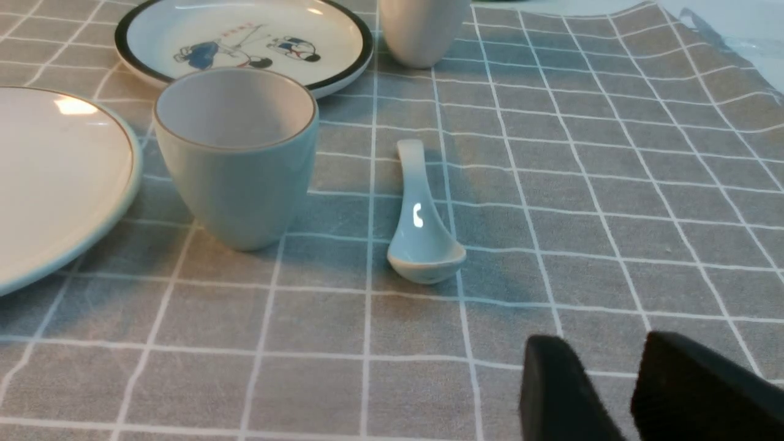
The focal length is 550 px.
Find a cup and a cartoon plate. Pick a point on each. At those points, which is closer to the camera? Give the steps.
Cup: at (235, 114), depth ≈ 29.5 cm
Cartoon plate: at (303, 38), depth ≈ 46.9 cm
Depths: 29.5 < 46.9
Closer to the camera: cup
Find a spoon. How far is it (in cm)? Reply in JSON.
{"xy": [420, 244], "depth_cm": 30.3}
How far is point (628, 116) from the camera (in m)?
0.45
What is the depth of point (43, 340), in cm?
24.5
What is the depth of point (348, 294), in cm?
28.5
